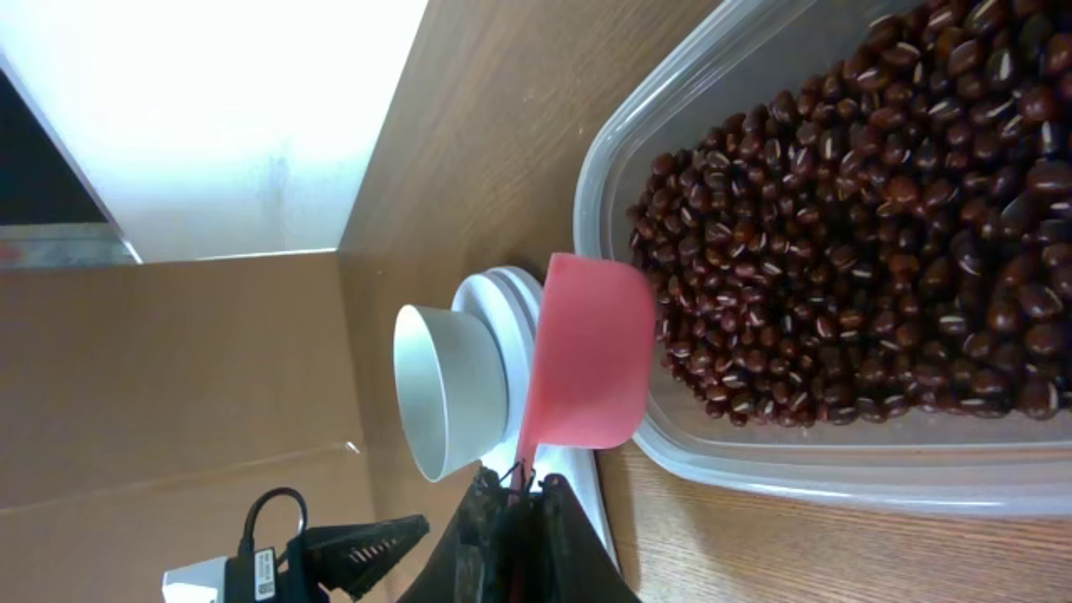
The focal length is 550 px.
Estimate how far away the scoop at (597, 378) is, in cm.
11.4
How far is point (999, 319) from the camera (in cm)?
11.0
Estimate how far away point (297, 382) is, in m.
1.10
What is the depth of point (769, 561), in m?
0.23
